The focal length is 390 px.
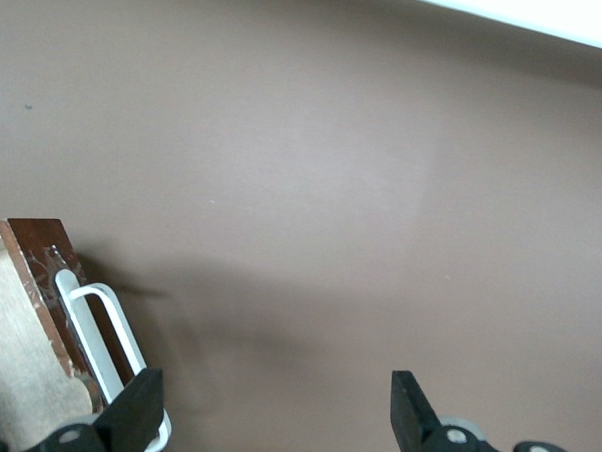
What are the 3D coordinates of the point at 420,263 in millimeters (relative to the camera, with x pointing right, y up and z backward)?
(163, -51, -526)

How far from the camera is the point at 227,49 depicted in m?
0.50

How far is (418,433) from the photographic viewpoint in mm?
111

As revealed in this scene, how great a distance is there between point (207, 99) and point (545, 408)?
636 mm

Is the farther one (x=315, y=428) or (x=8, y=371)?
(x=315, y=428)

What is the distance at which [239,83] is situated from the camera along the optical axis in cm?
50.4

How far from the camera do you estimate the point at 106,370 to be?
1.060 feet

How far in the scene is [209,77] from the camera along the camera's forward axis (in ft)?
1.65

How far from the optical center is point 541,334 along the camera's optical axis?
53.9cm

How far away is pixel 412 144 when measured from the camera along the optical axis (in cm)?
51.7

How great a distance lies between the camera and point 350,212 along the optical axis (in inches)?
20.41

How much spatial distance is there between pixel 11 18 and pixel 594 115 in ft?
2.52

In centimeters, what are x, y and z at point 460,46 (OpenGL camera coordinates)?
(21.1, 23.7, -51.2)

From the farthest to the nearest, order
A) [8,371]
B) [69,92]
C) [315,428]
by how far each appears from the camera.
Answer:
[315,428]
[69,92]
[8,371]

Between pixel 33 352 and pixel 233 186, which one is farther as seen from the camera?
pixel 233 186

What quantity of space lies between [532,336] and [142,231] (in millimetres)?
555

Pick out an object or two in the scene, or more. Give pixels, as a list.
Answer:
- long white bar handle (102, 327)

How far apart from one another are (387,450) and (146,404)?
1.685 ft
